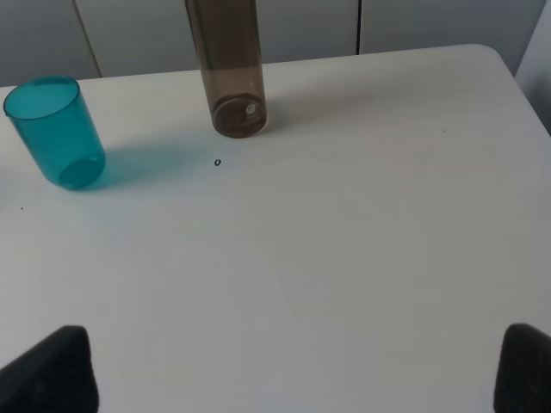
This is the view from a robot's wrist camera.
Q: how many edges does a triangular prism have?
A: A triangular prism has nine edges.
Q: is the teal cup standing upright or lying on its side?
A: standing upright
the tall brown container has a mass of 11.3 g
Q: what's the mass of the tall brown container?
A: The tall brown container has a mass of 11.3 g.
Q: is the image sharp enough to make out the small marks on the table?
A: Yes, the image is sharp enough to see the small dark specks on the white surface.
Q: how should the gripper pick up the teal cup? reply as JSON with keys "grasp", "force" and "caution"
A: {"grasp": "close the fingers around the sides", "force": "gentle", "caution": "avoid tipping it over"}
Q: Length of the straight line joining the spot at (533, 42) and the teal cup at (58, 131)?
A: Straight line: 57.9 centimetres.
